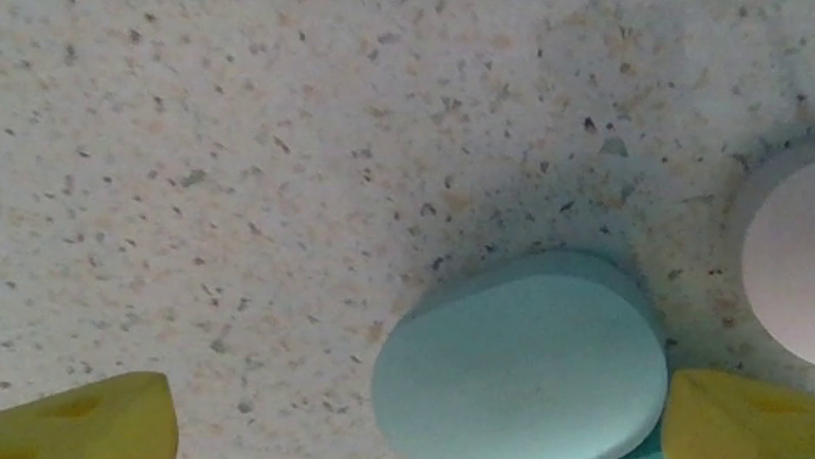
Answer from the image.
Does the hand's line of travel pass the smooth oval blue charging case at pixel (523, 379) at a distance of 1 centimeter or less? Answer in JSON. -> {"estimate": false}
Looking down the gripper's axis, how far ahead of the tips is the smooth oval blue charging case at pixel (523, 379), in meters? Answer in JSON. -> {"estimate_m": 0.029}
